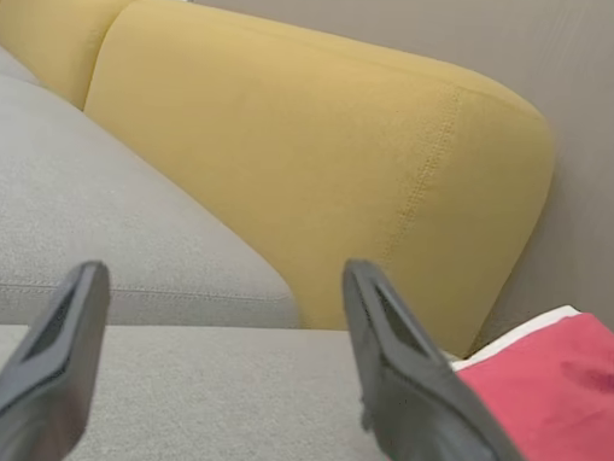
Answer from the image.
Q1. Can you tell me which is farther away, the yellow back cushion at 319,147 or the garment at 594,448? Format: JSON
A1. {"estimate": "yellow back cushion"}

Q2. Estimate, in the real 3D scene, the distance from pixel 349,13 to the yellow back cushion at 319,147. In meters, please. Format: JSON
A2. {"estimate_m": 0.568}

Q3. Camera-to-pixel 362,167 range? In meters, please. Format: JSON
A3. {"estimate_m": 0.793}

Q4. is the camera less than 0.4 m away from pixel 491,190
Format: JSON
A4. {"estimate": false}

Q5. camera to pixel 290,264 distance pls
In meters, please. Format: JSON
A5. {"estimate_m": 0.855}

